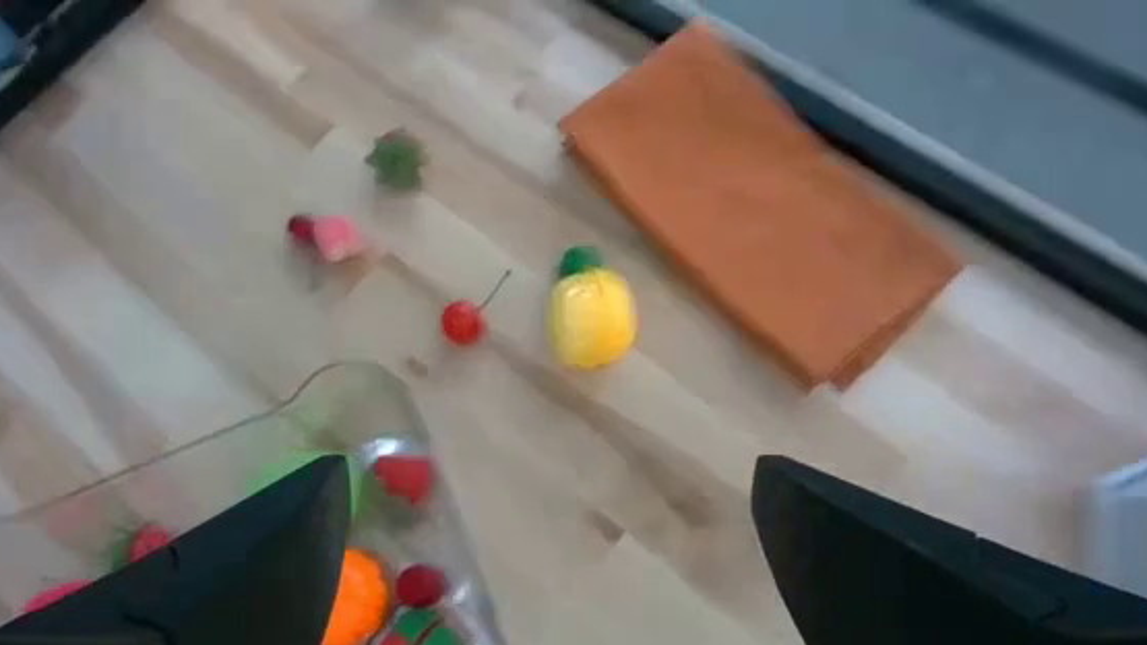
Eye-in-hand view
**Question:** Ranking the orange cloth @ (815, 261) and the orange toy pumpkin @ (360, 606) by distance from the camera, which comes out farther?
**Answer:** the orange cloth

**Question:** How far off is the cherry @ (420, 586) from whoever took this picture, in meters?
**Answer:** around 0.35 m

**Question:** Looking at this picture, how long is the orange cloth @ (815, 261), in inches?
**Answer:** around 9 in

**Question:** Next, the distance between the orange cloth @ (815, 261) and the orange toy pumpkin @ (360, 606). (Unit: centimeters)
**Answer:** around 32 cm

